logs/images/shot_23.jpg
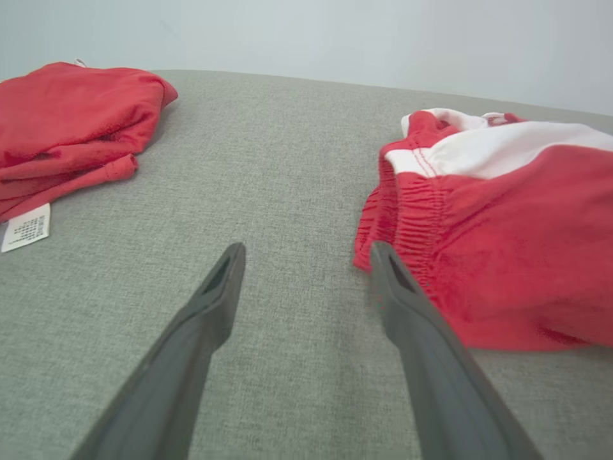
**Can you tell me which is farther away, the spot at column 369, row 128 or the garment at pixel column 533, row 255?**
spot at column 369, row 128

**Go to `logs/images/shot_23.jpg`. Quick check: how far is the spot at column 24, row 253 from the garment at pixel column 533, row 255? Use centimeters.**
27.4

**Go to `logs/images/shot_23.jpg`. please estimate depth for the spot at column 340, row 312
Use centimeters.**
15.8

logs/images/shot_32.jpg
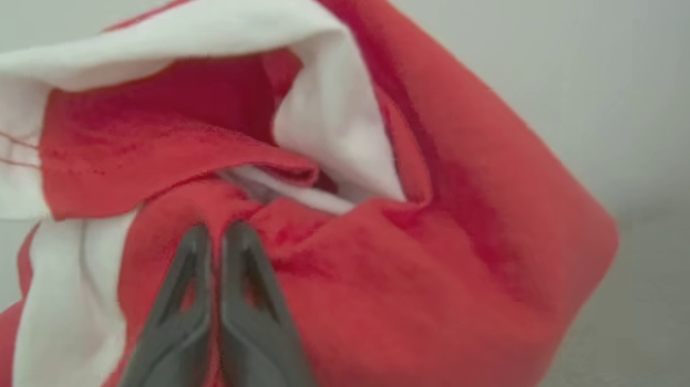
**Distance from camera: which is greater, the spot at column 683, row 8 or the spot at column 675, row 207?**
spot at column 675, row 207

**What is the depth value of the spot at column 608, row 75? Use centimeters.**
60.9

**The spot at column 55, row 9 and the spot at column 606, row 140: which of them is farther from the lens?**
spot at column 606, row 140

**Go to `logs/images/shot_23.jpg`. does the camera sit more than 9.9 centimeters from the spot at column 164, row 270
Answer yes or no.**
yes

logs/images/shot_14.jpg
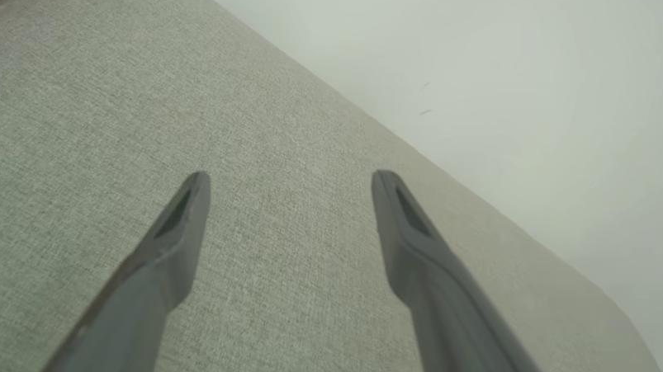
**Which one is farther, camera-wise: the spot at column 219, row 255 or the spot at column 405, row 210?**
spot at column 219, row 255

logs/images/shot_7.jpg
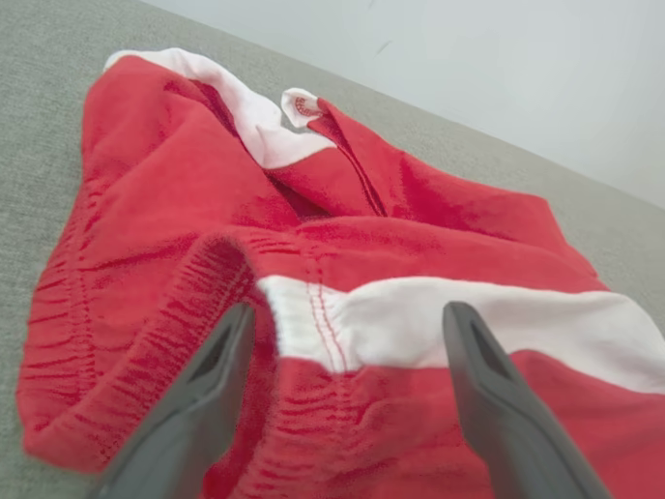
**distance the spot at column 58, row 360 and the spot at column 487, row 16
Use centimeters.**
61.3

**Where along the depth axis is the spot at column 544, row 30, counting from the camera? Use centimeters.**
60.3

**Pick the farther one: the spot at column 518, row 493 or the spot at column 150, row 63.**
spot at column 150, row 63

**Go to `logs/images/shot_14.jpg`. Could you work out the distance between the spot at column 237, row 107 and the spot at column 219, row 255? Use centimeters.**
12.5

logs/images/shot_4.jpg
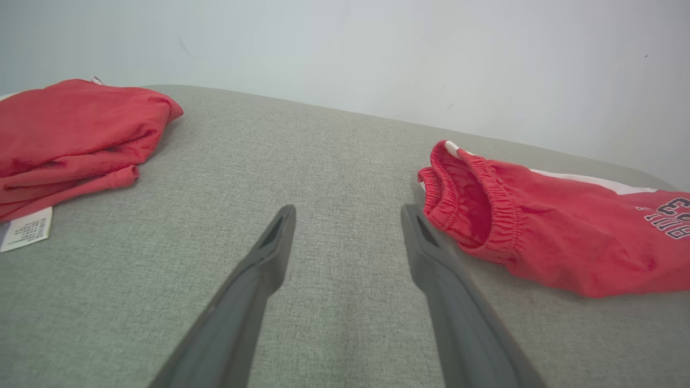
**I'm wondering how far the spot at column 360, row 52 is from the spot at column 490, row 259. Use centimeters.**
51.1

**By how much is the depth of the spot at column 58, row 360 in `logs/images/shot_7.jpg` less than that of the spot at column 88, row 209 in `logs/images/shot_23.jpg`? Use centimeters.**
7.9

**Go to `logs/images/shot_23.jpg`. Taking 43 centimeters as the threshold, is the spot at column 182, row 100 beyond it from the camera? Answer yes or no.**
no

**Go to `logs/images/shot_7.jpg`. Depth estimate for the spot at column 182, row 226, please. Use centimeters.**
13.8

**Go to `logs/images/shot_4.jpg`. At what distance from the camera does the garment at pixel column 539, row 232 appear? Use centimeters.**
18.5

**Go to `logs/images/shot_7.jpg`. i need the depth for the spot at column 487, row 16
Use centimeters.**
58.5

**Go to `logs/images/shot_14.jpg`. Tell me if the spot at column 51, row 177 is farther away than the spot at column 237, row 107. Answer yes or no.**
no

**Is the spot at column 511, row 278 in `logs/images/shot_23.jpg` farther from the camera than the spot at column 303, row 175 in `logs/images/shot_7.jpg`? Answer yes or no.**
no

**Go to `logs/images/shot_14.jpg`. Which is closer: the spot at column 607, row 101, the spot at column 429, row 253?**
spot at column 429, row 253

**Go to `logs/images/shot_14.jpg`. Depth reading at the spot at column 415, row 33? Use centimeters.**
59.2

